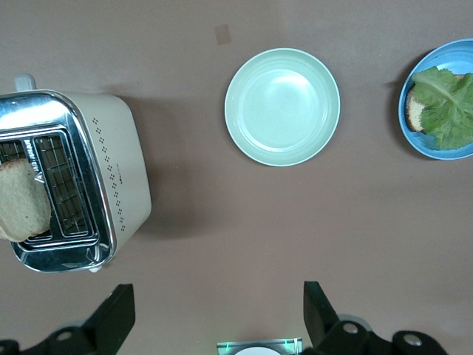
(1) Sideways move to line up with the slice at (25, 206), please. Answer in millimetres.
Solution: 271 millimetres to the left
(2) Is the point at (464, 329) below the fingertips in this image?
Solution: yes
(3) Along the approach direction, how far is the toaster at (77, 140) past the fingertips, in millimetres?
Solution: 202 millimetres
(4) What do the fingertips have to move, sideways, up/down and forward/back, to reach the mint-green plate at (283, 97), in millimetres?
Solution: 88 millimetres to the right, then 177 millimetres up, then 356 millimetres forward
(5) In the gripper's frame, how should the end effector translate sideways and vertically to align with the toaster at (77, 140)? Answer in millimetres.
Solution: 192 millimetres to the left, then 96 millimetres up
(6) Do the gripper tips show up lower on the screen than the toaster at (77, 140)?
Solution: yes
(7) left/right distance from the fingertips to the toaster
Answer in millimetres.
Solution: 192 millimetres to the left
